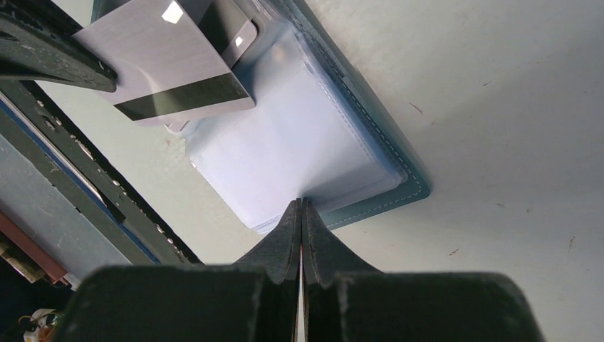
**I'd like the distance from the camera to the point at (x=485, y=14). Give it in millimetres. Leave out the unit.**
85

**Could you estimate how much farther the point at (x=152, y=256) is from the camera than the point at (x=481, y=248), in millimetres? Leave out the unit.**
182

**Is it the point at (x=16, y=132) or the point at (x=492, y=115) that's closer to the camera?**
point at (x=492, y=115)

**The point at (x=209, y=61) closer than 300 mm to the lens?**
Yes

